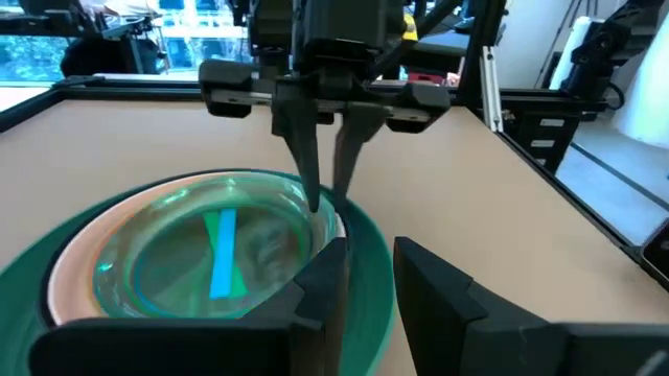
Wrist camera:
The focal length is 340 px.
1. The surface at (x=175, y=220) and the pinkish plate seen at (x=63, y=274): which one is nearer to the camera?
The pinkish plate seen at (x=63, y=274).
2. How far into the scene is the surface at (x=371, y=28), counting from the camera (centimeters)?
19.8 cm.
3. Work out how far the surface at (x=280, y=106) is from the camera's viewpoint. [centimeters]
23.2 cm.
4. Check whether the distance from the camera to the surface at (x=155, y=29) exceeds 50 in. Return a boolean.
True
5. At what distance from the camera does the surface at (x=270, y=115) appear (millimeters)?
553 mm.
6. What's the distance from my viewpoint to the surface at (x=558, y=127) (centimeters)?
64.3 cm.
